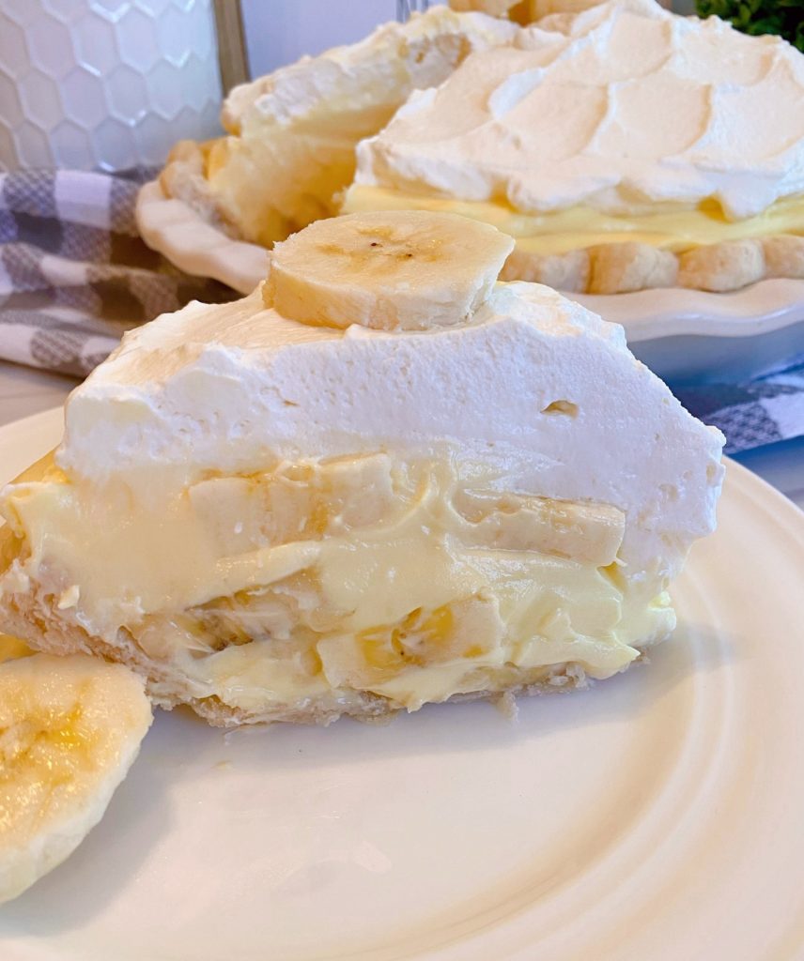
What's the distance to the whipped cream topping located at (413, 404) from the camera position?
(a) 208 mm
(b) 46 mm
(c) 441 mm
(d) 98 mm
a
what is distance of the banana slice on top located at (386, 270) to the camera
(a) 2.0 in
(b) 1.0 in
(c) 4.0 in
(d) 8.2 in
d
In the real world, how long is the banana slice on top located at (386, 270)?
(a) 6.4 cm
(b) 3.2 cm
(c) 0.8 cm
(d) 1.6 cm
b
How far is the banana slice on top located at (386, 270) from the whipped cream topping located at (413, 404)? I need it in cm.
1.8 cm
